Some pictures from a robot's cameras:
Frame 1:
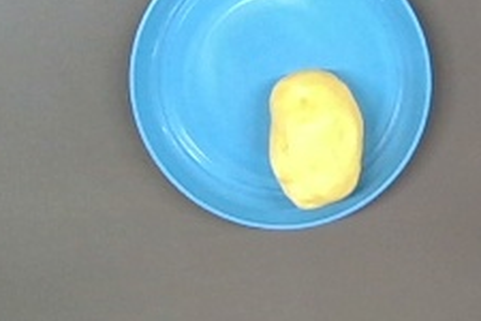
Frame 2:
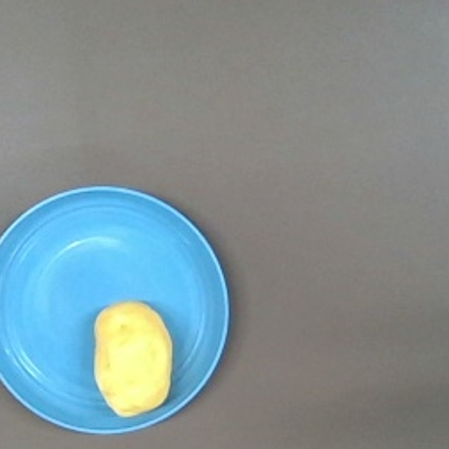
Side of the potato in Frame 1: right.
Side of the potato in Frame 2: left.
